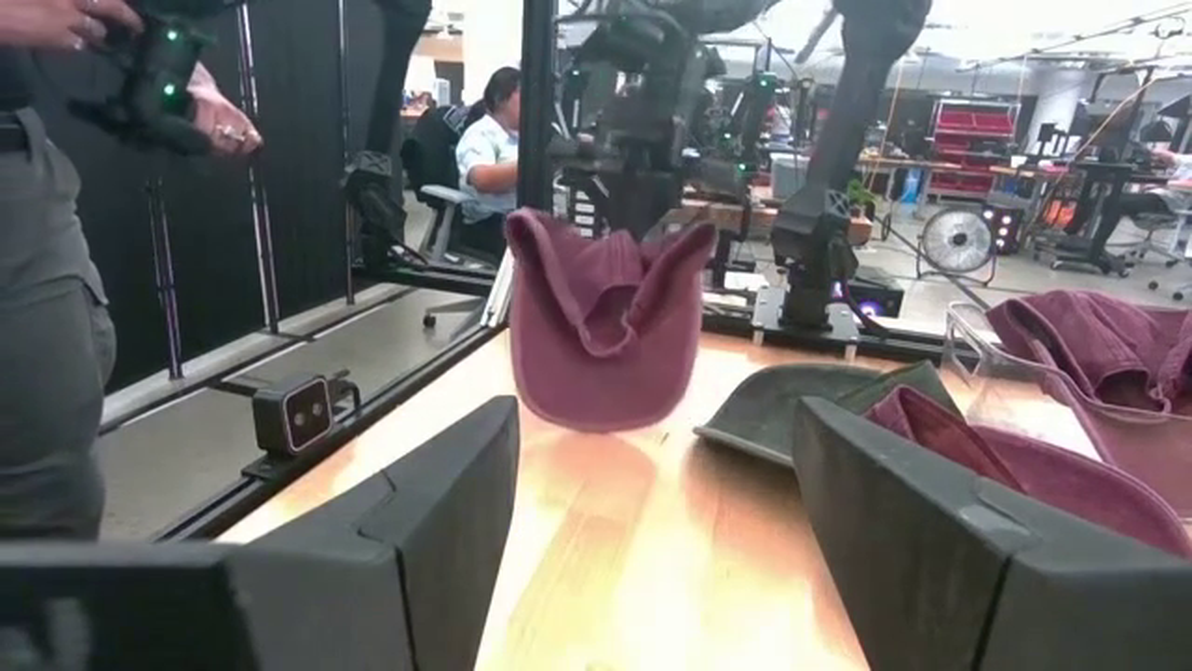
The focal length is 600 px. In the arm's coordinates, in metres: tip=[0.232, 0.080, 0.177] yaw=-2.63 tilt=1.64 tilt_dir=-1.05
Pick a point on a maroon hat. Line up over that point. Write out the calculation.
Maroon hat: at (600, 319)
Going straight down, the gripper lands: below the image
Gap right in the image ≈ -0.005 m
Gap up in the image ≈ 0.262 m
Image right, in the arm's axes = (cos(yaw), sin(yaw)) = (cos(-2.63), sin(-2.63)) = (-0.872, -0.490)
Image up, in the arm's axes = (-sin(yaw), cos(yaw)) = (0.490, -0.872)
Move = gap right · image right + gap up · image up = -0.005 · (-0.872, -0.490) + 0.262 · (0.490, -0.872) = (0.133, -0.226) m
New position = tip + move = (0.232, 0.080) + (0.133, -0.226) = (0.365, -0.146) m
Length of the move = √(0.133² + (-0.226)²) = 0.262 m
Lined up before moving (within 0.02 m)? 0.262 ≥ 0.02, so no
